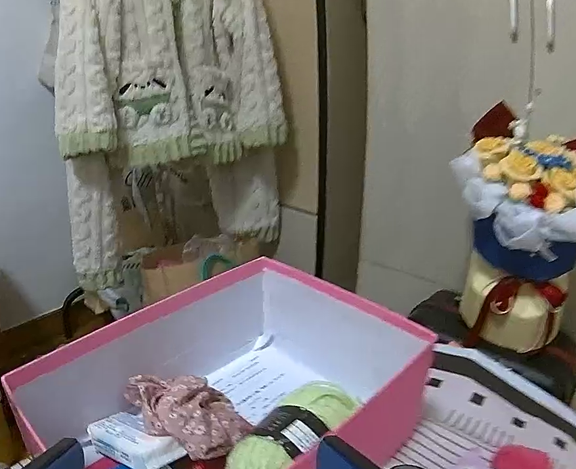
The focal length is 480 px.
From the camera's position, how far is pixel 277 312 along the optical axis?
1.676ft

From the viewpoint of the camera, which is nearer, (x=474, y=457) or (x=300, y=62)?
(x=474, y=457)

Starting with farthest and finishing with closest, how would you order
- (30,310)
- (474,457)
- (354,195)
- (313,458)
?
(30,310)
(354,195)
(474,457)
(313,458)

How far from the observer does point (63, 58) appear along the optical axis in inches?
35.58

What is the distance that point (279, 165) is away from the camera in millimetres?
1375

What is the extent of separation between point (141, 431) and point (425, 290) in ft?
2.768

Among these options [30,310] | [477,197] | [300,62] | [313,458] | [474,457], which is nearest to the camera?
[313,458]

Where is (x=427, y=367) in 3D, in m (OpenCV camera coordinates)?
(0.117, 0.103, 0.380)

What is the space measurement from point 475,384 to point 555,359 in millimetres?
397

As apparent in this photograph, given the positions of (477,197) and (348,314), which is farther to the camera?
(477,197)

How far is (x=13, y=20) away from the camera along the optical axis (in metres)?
1.250

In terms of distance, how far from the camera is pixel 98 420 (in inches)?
15.21

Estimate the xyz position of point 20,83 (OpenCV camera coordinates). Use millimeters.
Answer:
(-806, -521, 1338)

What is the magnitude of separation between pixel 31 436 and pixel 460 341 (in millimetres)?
735

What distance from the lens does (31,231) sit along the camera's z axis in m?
1.498

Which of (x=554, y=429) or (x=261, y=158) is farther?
(x=261, y=158)

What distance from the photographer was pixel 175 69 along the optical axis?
1028 mm

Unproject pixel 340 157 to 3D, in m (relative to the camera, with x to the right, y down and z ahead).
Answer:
(0.145, -0.210, 1.314)

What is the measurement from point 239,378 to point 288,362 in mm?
58

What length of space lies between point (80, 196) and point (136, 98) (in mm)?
259

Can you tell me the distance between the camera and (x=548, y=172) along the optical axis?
0.665 meters

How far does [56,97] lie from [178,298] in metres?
0.714

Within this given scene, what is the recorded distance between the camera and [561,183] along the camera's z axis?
0.648 m
